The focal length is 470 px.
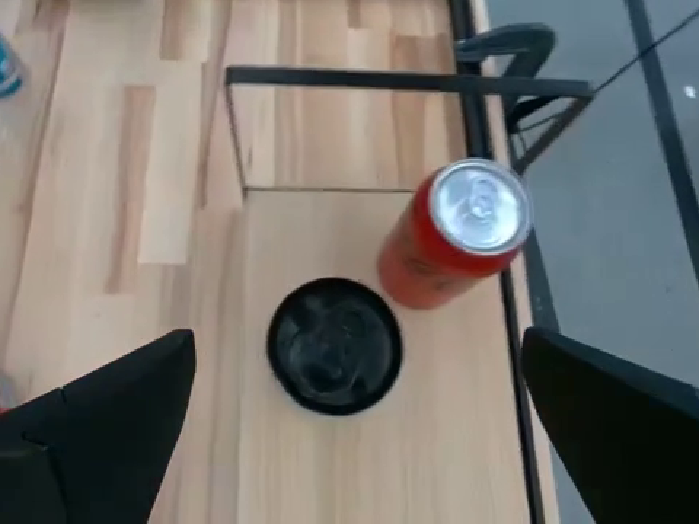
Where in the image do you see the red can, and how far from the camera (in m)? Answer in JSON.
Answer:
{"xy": [455, 233], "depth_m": 0.247}

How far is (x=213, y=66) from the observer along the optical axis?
1.484 feet

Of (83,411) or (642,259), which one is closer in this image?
(83,411)

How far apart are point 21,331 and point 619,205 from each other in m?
1.595

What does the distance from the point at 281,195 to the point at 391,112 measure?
0.159 metres

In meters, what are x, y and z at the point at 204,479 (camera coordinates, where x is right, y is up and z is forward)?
(-0.107, -0.161, 0.344)

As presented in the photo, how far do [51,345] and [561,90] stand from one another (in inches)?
15.50

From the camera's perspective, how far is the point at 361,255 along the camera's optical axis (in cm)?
36.7

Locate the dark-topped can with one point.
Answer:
(334, 347)

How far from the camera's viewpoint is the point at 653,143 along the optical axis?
1591 millimetres

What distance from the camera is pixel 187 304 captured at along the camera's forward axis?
380mm

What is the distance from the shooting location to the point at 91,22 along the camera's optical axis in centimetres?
44.9

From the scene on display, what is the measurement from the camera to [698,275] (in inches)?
57.69

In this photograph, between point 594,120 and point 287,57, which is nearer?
point 287,57

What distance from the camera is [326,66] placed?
1.543 ft

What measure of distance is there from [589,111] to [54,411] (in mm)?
1814

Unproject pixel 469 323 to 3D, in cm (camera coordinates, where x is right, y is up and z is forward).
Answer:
(8.9, -4.6, 36.2)

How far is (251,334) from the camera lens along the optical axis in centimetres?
33.7

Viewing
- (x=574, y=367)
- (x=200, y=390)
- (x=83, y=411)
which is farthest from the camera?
(x=200, y=390)
